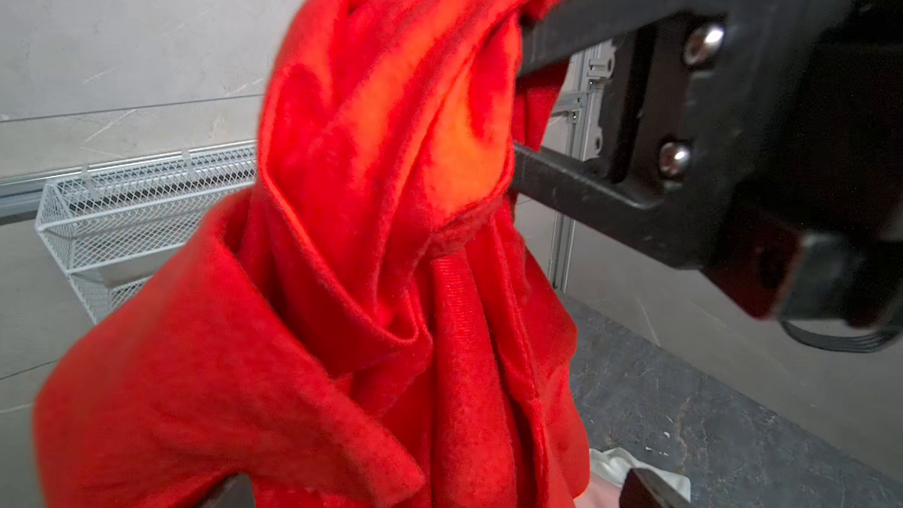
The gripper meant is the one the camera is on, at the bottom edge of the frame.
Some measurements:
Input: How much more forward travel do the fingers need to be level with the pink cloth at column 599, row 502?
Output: About 214 millimetres
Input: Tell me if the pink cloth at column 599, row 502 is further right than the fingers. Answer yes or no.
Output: Yes
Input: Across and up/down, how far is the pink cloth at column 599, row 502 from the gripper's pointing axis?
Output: 179 millimetres right, 312 millimetres down
